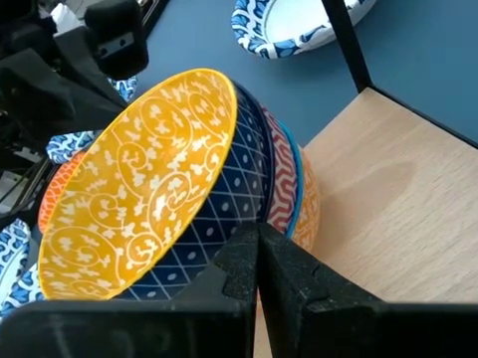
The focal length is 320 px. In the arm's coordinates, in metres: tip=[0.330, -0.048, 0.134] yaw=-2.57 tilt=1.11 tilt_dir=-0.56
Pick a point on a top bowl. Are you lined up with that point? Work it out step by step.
Top bowl: at (223, 224)
Where the gripper would land, going straight down: (385, 303)
Gap right in the image ~ -0.007 m
Gap up in the image ~ 0.002 m
Image right, in the arm's axes = (cos(yaw), sin(yaw)) = (cos(-2.57), sin(-2.57)) = (-0.841, -0.541)
Image up, in the arm's axes = (-sin(yaw), cos(yaw)) = (0.541, -0.841)
Move = gap right * image right + gap up * image up = -0.007 * (-0.841, -0.541) + 0.002 * (0.541, -0.841) = (0.007, 0.002) m
Target = tip + move = (0.330, -0.048) + (0.007, 0.002) = (0.337, -0.046) m
Distance to move = sqrt(0.007**2 + 0.002**2) = 0.007 m
Lined up (within 0.02 m)? 0.007 < 0.02, so yes
